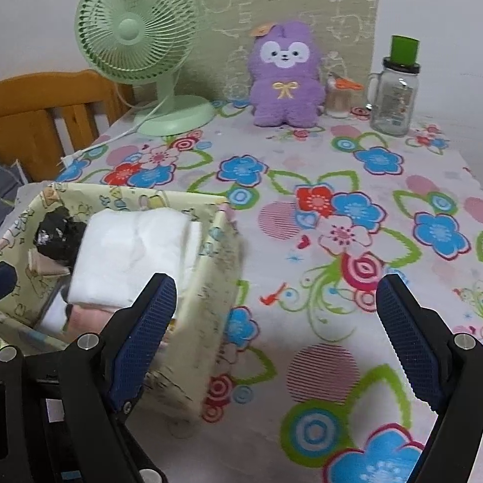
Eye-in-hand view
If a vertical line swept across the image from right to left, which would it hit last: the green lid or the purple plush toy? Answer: the purple plush toy
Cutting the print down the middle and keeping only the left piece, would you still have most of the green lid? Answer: no
